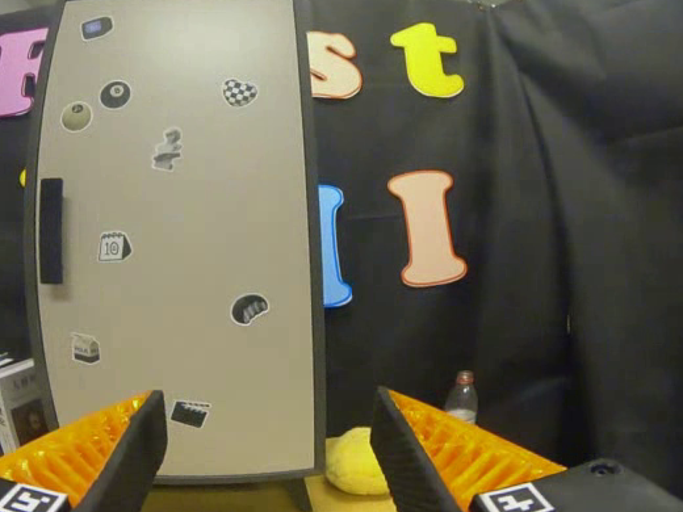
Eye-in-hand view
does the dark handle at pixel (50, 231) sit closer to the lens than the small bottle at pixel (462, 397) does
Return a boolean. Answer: true
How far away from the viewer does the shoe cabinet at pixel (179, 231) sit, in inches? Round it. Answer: 20
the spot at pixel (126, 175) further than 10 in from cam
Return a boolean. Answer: true
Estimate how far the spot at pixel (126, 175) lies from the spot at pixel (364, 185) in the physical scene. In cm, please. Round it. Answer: 64
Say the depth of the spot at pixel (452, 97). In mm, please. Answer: 1073
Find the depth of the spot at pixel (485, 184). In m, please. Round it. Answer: 1.08
